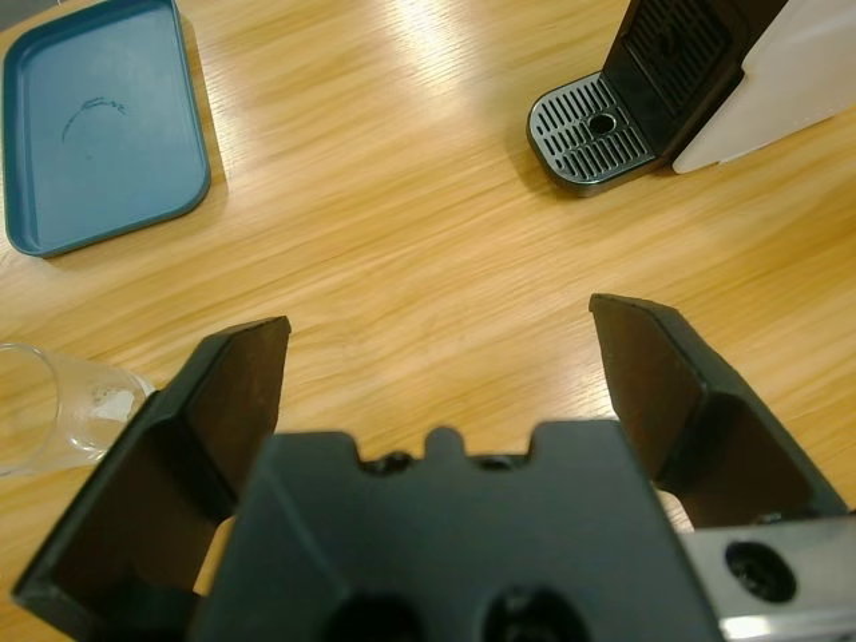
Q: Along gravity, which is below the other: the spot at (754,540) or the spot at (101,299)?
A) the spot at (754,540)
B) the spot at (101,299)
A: B
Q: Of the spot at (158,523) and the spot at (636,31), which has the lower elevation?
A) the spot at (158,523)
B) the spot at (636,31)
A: B
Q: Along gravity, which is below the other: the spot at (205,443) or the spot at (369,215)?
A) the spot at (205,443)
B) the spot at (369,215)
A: B
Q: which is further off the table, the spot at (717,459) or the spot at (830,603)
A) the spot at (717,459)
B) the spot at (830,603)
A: B
